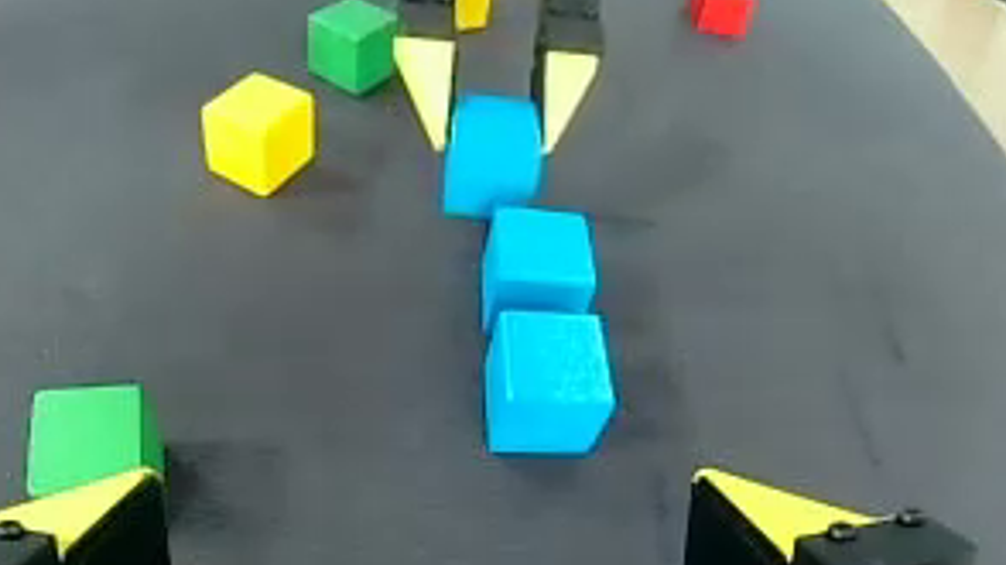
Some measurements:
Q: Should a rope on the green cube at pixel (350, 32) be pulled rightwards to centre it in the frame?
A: yes
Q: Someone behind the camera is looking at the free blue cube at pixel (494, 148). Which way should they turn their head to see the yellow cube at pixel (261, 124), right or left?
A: left
